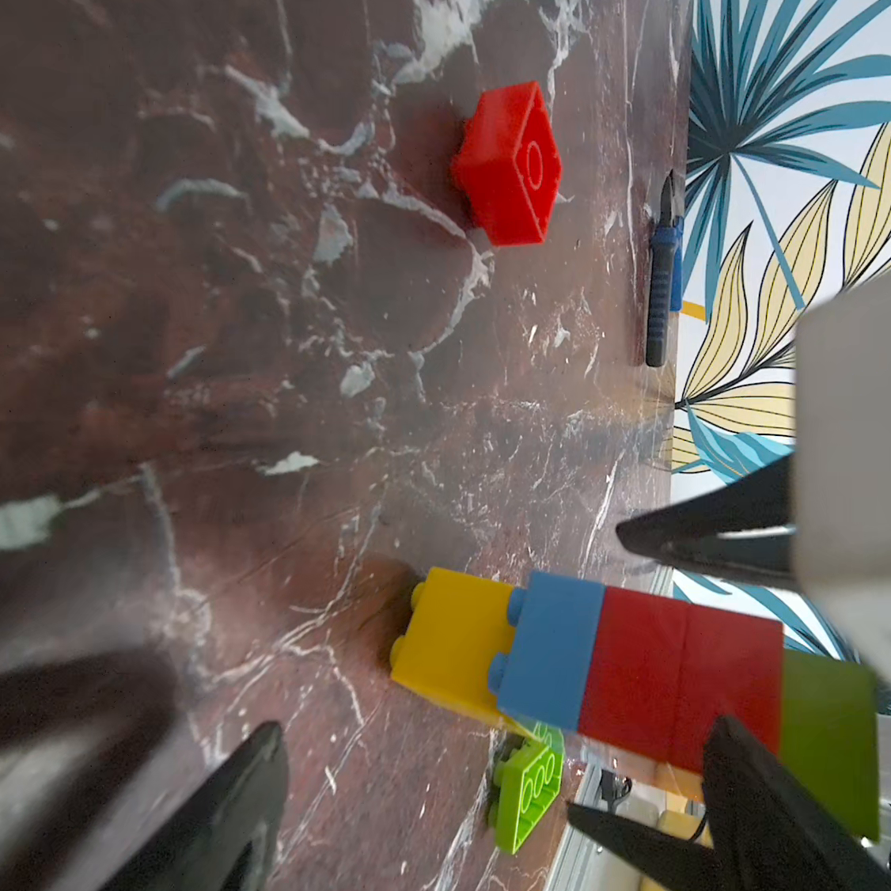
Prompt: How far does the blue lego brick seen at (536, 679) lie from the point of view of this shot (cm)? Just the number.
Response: 12.0

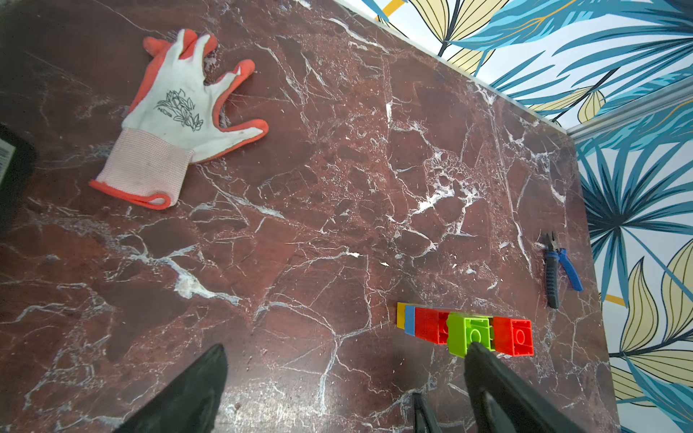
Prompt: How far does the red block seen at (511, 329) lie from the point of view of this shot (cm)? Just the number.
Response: 24.0

